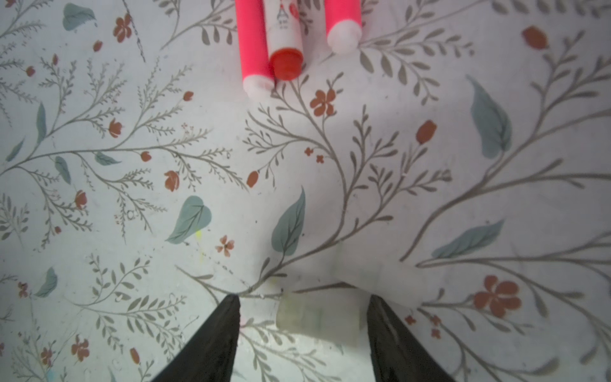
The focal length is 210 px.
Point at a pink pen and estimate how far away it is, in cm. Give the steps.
Location: (257, 76)
Edges: (239, 50), (266, 47)
Size in pixels = √((266 - 239)² + (50 - 47)²) = 27 px
Physical size ≈ 1.3 cm
Distance = focal length × physical size / size in pixels = 210 × 1.3 / 27 = 10.1 cm
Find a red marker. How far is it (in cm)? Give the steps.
Location: (283, 28)
Edges: (267, 41), (301, 38)
Size in pixels = √((301 - 267)² + (41 - 38)²) = 34 px
Physical size ≈ 1.5 cm
Distance = focal length × physical size / size in pixels = 210 × 1.5 / 34 = 9.3 cm
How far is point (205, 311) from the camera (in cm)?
12.0
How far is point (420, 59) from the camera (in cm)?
9.4
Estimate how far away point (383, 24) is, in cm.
9.8
